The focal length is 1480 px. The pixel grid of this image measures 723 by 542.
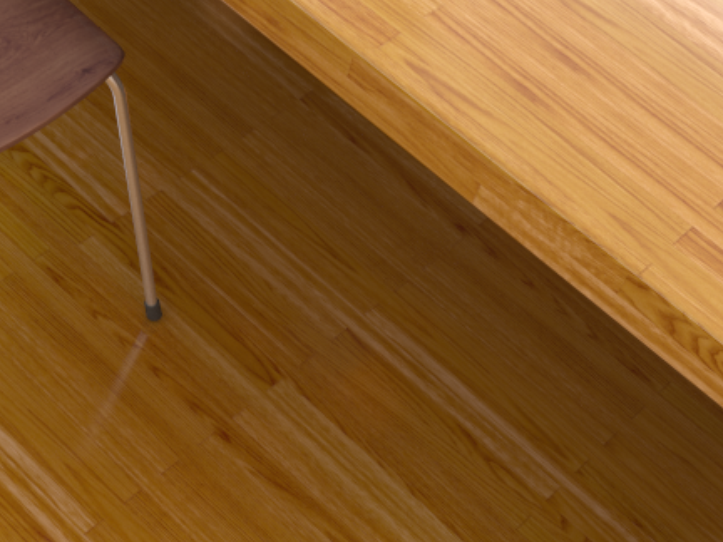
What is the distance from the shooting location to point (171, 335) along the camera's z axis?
1594mm

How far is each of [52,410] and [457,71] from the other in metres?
0.66

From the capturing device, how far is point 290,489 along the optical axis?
1.51 meters

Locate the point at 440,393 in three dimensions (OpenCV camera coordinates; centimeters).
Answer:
(9, 13, 162)

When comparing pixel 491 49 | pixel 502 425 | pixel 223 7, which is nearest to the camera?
pixel 491 49

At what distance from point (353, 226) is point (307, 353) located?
194mm

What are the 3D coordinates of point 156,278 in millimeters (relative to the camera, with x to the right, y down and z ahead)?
(-227, 8, 1636)

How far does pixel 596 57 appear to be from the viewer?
1081 mm

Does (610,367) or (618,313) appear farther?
(610,367)

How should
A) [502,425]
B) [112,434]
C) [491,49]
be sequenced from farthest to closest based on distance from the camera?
[502,425] > [112,434] > [491,49]

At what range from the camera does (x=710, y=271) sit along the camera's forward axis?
98cm

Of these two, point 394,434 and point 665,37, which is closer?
point 665,37

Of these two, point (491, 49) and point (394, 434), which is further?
point (394, 434)

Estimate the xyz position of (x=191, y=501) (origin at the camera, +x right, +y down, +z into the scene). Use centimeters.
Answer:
(-17, 23, 148)

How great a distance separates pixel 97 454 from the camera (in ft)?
4.88

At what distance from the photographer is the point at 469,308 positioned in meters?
1.70

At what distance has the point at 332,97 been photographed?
1.86 metres

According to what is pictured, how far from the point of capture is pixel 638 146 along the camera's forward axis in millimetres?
1037

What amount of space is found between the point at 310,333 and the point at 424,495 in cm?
23

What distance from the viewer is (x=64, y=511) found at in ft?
4.73

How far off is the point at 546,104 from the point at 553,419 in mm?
655

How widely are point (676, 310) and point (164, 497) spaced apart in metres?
0.68

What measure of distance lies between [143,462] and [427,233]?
1.53 feet
